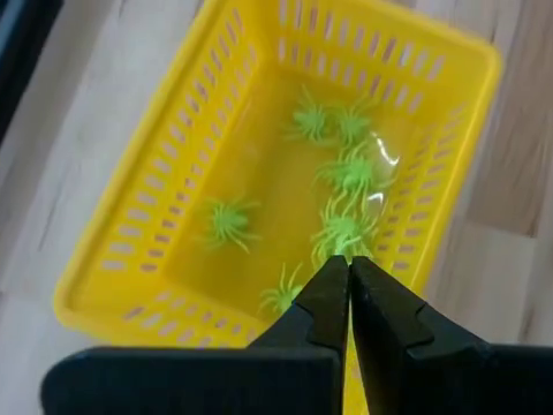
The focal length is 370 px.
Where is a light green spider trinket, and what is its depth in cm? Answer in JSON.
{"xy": [228, 218], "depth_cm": 17.9}
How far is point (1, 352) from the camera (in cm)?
17.3
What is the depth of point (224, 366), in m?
0.034
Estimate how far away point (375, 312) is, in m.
0.075
